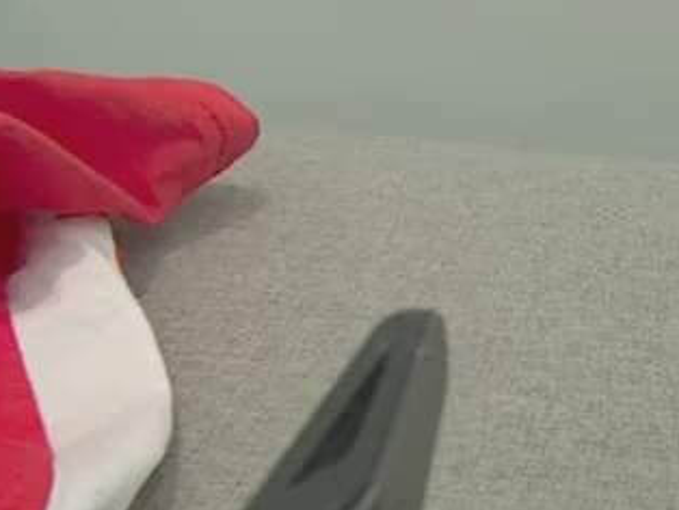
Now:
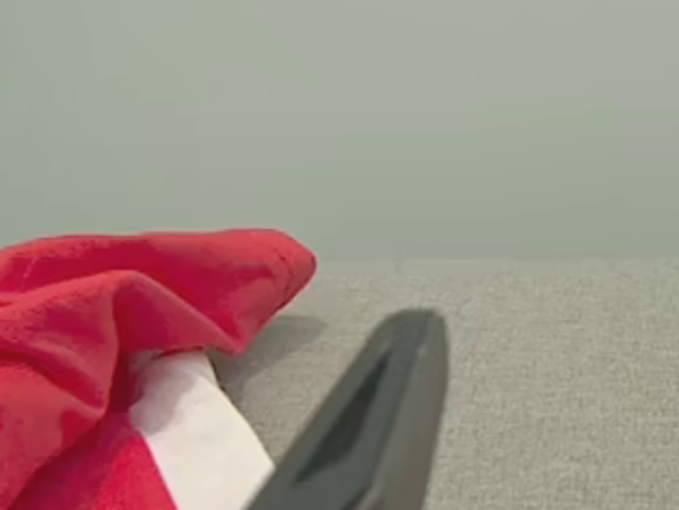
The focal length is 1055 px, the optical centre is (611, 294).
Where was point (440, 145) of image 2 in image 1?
[444, 14]
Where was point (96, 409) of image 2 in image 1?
out of view
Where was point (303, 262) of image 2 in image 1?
[243, 125]
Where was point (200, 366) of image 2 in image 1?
[96, 235]
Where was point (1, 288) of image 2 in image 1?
out of view
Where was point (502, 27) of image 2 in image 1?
out of view
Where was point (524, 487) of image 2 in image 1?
[457, 420]
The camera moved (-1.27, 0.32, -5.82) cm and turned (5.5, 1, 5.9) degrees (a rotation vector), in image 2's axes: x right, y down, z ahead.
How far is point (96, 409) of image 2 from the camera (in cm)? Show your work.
Same point in image 1: out of view, so can't triangulate
Depth by eye ≈ 30.5 cm
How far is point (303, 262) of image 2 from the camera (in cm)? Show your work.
Same point in image 1: (243, 125)
Lens distortion: small
Without the rotation = (243, 125) rotated by (-5.5, -1, -5.9) degrees = (215, 266)
Disparity in x = 215 − 303 = -88 px
Pixels from centre = 215 − 611 = -396 px
Depth = (focal length × move right − pixels from centre × move ahead) / disparity = (1055 × (-1.27) − (-396) × (-5.82)) / (-88) = (-1339.85 − 2304.72) / (-88) = -3644.57 / (-88) = 41.4 cm
